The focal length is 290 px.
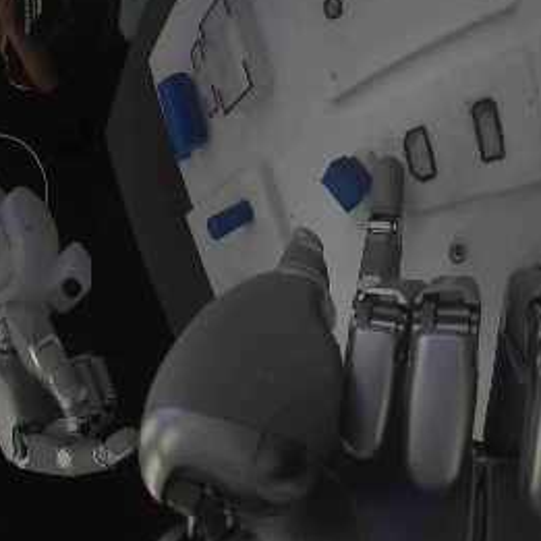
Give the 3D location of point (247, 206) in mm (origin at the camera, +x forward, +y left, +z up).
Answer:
(225, 19, 41)

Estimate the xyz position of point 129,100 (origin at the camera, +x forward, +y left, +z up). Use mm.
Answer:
(390, 230, 205)

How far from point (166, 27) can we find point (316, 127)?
0.696 ft

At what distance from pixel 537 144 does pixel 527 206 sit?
0.091 feet

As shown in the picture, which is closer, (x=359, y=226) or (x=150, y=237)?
(x=359, y=226)

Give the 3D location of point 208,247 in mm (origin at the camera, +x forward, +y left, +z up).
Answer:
(300, 67, 19)

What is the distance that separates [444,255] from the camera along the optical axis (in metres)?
0.138

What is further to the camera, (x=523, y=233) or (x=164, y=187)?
(x=164, y=187)

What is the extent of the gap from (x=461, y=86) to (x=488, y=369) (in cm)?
13.5

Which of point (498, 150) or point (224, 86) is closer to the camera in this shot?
point (498, 150)

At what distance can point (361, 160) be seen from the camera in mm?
149

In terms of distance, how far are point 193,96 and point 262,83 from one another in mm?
99

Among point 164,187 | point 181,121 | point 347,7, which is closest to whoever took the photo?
point 347,7

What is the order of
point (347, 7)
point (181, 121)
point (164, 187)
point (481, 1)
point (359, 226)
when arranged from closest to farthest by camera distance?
point (481, 1), point (347, 7), point (359, 226), point (181, 121), point (164, 187)

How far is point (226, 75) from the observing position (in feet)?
0.620

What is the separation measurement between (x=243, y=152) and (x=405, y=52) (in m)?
0.149

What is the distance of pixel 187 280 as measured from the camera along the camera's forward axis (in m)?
0.431

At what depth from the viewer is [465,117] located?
0.100 m

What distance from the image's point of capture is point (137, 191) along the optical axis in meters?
0.475

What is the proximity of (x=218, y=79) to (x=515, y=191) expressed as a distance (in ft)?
0.680

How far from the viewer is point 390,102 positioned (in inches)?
5.14

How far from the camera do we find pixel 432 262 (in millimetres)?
145

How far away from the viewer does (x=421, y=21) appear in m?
0.097
